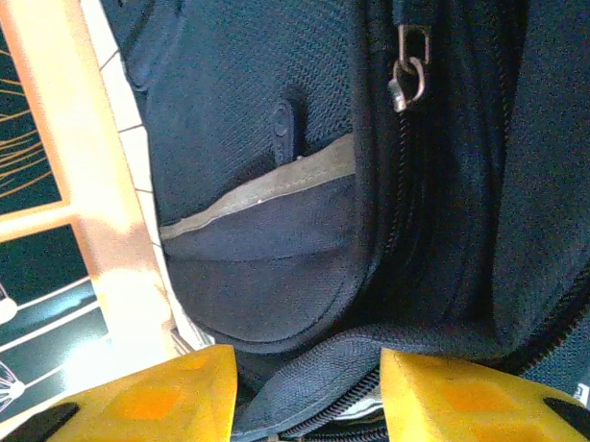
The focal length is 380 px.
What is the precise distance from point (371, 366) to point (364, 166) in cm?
5.7

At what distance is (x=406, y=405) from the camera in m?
0.072

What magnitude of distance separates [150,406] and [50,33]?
0.750 metres

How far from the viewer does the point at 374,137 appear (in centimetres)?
11.3

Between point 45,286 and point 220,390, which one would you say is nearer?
point 220,390

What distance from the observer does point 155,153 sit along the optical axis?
27.5 cm

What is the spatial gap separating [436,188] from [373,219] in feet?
0.069

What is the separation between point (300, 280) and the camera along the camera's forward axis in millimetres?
148

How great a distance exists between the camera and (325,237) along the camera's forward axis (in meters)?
0.138

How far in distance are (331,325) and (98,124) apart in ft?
2.283

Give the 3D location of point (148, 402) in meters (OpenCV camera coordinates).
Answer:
(-0.028, 0.034, 0.071)

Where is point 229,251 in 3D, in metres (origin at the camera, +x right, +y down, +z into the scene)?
(-0.034, 0.016, 0.199)

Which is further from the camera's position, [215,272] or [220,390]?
[215,272]

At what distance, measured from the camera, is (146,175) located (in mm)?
588

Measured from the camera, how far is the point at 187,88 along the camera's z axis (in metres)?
0.221

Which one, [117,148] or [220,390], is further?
[117,148]

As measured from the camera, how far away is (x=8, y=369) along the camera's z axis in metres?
0.656
